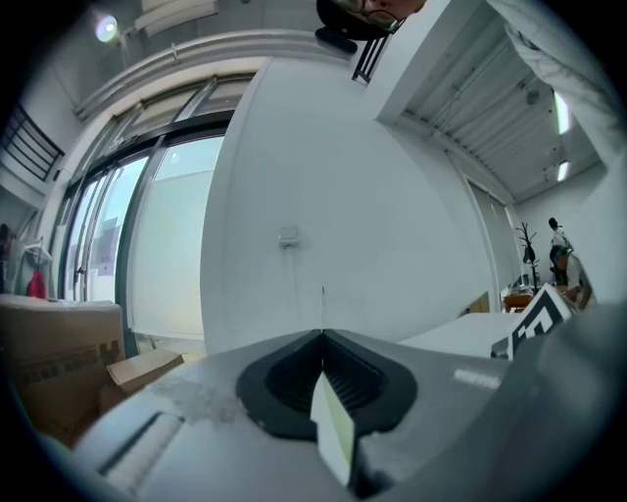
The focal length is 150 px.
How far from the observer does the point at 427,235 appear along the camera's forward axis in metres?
0.792

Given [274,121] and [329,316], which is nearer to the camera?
[329,316]

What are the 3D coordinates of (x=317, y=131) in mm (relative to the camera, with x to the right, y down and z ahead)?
(-1, -811, 808)

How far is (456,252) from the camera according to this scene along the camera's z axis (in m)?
0.836

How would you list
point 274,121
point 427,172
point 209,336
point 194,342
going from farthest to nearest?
point 427,172, point 274,121, point 194,342, point 209,336

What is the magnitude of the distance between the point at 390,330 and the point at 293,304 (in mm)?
458

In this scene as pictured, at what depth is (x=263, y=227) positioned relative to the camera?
60.4 cm

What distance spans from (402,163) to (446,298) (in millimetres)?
982

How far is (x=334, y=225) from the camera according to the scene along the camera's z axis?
674 millimetres

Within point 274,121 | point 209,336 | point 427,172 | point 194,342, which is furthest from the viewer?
point 427,172

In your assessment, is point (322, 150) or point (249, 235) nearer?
point (249, 235)

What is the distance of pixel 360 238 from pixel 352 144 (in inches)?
26.68

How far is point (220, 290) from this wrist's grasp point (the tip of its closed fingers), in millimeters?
551

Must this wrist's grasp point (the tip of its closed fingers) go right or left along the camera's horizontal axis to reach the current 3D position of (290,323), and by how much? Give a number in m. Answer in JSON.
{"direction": "left", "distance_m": 0.115}

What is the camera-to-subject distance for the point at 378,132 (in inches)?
37.44

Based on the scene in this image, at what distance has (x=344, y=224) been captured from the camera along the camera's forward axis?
68.5 cm

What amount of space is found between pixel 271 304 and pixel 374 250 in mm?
519

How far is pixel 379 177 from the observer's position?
31.92 inches

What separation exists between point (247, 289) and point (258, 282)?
50mm

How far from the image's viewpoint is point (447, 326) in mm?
507

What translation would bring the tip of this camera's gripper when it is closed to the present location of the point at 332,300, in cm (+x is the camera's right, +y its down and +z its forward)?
(5.2, 13.4, 48.2)

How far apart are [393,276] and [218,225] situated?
0.822 metres

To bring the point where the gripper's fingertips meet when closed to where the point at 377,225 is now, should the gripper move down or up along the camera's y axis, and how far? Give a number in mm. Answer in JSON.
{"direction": "up", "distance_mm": 203}

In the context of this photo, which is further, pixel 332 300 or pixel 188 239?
pixel 188 239

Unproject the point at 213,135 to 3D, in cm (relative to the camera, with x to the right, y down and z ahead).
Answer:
(-99.8, -113.7, 100.2)

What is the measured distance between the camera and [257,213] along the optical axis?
61.2 cm

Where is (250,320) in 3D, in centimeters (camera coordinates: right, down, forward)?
(-25.9, 25.0, 51.2)
